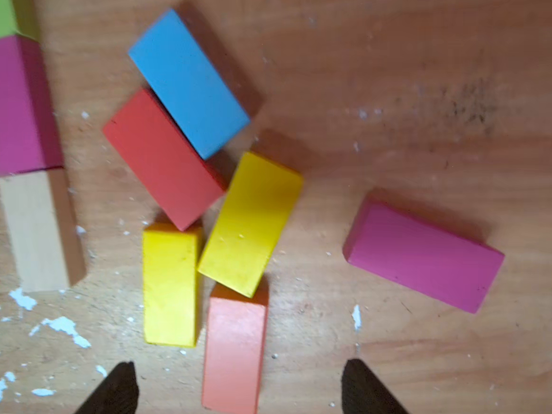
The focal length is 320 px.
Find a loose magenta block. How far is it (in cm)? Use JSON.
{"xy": [424, 256], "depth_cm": 14.3}
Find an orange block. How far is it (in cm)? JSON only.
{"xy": [234, 392], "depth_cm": 16.8}
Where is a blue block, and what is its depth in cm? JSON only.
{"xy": [188, 82], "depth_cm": 14.7}
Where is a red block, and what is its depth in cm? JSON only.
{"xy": [162, 158], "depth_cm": 15.4}
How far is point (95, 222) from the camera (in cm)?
17.9
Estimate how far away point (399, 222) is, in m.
0.14
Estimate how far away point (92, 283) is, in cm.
18.5
